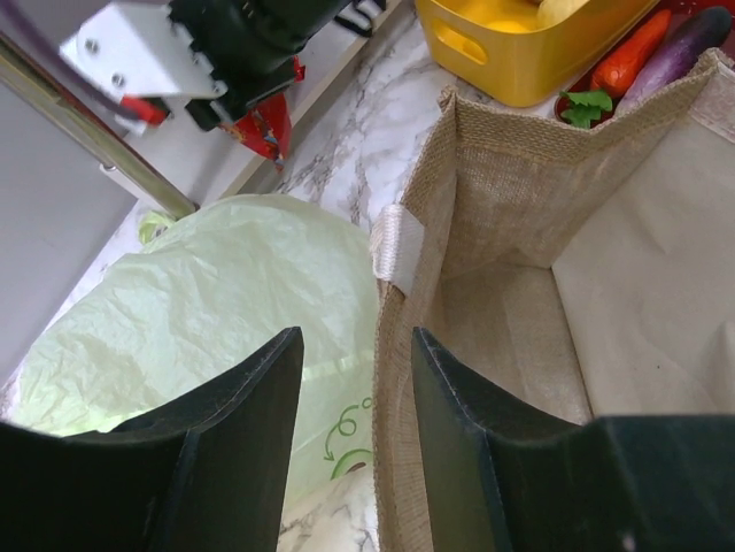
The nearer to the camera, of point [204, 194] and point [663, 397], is point [663, 397].
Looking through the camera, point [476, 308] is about 44.1 cm away.
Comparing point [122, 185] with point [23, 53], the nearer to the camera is point [23, 53].
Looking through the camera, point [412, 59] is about 59.4 cm away.
